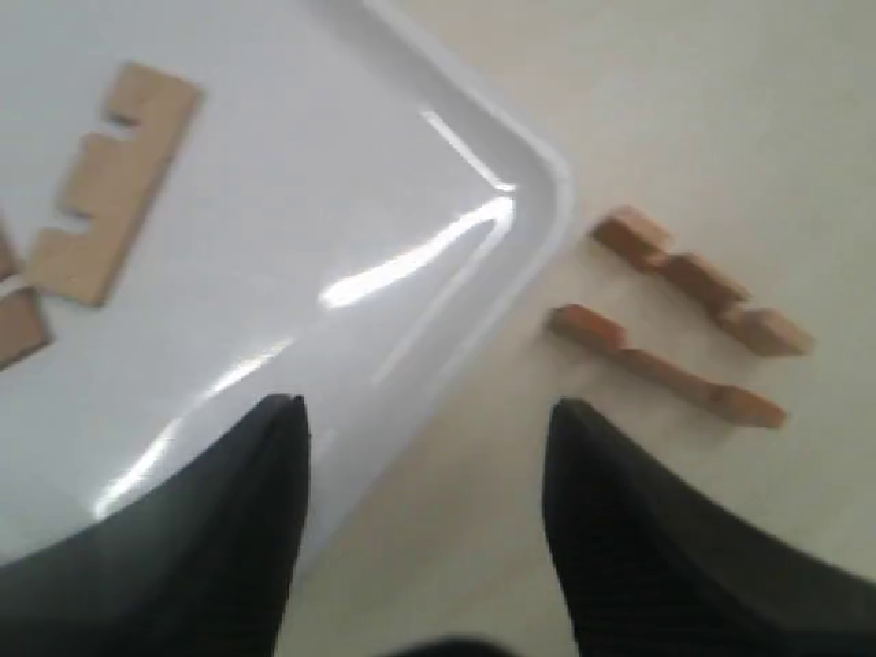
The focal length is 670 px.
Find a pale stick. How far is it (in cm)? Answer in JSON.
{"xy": [117, 179], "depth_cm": 21.4}
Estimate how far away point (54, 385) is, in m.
0.208
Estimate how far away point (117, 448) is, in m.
0.207
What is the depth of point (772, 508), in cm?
22.3
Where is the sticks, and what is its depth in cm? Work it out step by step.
Location: (667, 367)
Endpoints: (552, 312), (779, 426)
Apparent size = sqrt((779 - 552)^2 + (426 - 312)^2) = 254 px
True size: about 8.0 cm
Depth = focal length * true size / apparent size = 670 * 8.0 / 254 = 21.1 cm
